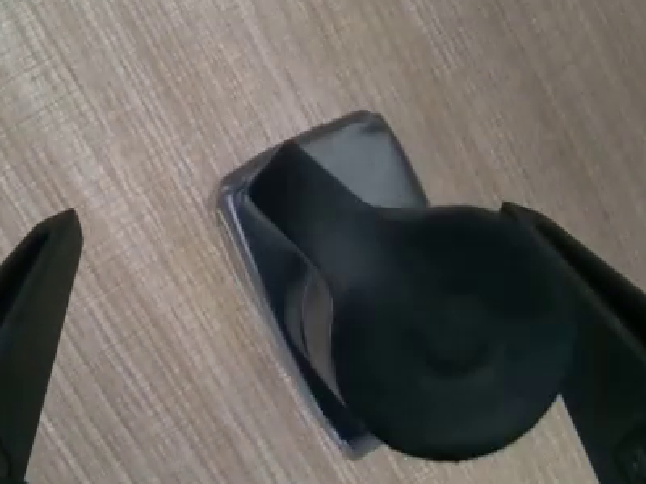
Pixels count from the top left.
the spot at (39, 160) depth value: 0.161 m
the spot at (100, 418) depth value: 0.172 m
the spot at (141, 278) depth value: 0.172 m
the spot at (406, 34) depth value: 0.193 m
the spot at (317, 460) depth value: 0.192 m
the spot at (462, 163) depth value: 0.201 m
